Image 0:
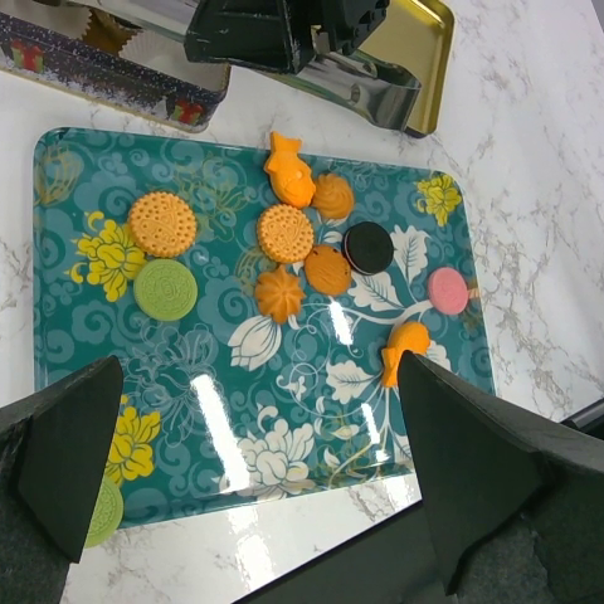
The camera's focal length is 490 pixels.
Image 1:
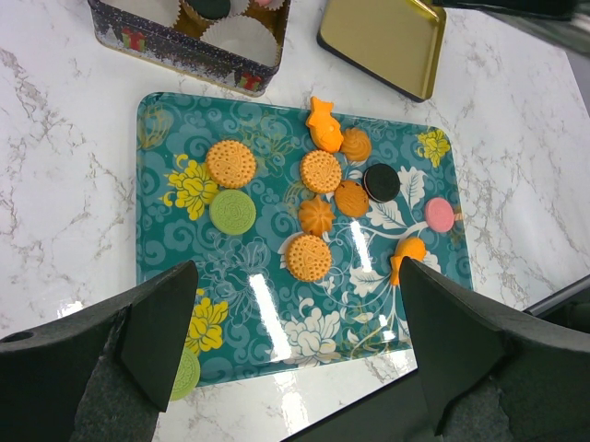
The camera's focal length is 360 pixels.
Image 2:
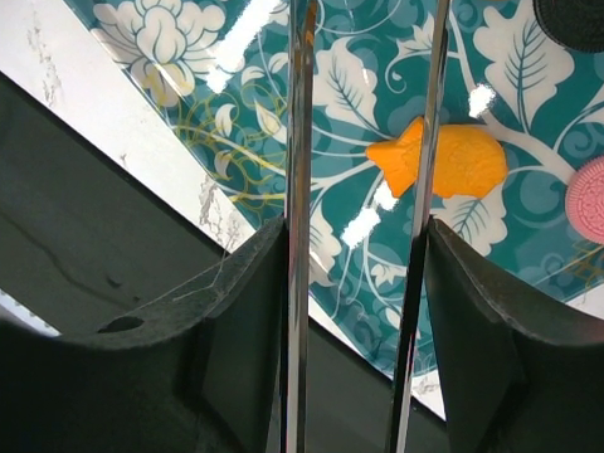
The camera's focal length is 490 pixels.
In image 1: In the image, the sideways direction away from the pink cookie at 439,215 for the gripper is left.
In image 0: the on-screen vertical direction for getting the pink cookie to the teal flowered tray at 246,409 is down
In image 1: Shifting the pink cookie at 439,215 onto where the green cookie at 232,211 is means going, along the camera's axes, 0.24 meters left, 0.00 meters up and 0.10 meters back.
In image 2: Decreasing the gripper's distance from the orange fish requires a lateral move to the right.
